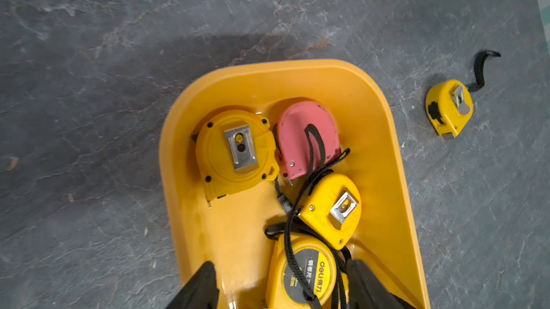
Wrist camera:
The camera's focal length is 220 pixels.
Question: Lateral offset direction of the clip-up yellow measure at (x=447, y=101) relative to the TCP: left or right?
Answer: right

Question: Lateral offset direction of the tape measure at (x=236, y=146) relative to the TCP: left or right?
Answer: left

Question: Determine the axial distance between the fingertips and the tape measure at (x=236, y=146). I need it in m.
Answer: 0.083 metres

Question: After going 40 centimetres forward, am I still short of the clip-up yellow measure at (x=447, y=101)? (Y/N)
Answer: N

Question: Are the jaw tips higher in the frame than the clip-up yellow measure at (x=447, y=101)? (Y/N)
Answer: N

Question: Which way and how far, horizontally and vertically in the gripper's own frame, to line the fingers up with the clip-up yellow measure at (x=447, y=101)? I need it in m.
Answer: 0.198 metres right, then 0.021 metres up

